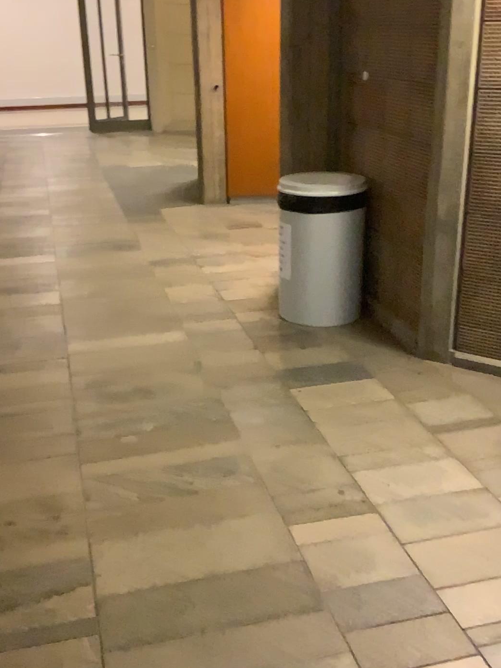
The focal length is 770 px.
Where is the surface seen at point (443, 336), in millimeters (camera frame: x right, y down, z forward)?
(867, 11, 3495)

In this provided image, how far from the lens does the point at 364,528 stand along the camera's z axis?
2428mm

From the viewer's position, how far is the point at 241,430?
3.01 metres

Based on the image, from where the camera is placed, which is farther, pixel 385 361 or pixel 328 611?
pixel 385 361

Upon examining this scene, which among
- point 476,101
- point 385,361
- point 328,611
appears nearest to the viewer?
point 328,611

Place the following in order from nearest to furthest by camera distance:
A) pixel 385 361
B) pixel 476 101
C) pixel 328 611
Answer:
pixel 328 611 < pixel 476 101 < pixel 385 361

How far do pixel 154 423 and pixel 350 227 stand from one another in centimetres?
148

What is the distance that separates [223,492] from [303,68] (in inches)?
94.9

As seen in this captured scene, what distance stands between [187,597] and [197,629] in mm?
124

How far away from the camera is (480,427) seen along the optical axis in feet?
9.84

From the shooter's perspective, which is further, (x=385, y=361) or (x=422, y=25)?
(x=385, y=361)

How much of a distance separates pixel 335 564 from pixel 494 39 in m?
2.06

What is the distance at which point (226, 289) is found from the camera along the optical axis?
14.8 feet

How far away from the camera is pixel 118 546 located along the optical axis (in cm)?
234

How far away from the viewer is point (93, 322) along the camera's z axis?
13.3ft

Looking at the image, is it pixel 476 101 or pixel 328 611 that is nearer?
pixel 328 611

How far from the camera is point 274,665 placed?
6.30 ft

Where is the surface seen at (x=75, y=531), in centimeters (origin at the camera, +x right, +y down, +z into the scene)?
(-54, 61, 241)

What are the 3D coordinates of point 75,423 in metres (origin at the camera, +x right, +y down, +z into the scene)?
(-0.69, 0.35, 3.07)

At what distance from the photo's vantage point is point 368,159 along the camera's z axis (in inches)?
157

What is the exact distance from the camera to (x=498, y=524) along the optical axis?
243 cm

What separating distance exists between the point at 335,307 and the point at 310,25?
1468 mm

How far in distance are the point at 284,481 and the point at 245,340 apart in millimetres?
1254
